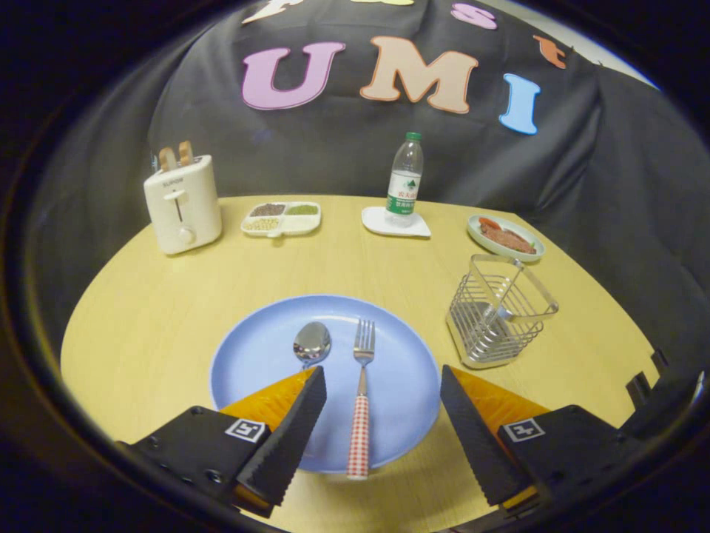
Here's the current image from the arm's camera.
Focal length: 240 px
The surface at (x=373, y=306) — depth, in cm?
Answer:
25.6 cm or so.
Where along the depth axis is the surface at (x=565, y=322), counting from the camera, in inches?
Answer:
I'd say 10.9 in.
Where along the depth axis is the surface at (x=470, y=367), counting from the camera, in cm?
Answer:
Around 22.1 cm.
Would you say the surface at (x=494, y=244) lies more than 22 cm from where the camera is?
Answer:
yes
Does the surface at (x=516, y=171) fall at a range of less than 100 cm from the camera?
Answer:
yes
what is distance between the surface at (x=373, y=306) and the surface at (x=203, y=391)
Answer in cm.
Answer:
Somewhere around 21.6 cm.
